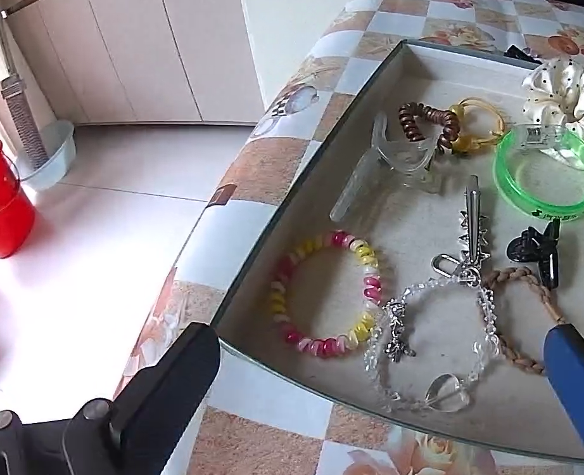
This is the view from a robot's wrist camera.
Of the two, the scrunchie at column 574, row 96 and the point at column 433, row 0, the one nearest the camera is the scrunchie at column 574, row 96.
Depth-wise, the point at column 278, row 44 exceeds the point at column 455, row 217 by 528 mm.
In camera coordinates, the point at column 200, row 138 has a depth of 1248 mm.
As far as I can tell, the point at column 517, row 432 is 146 mm from the camera.
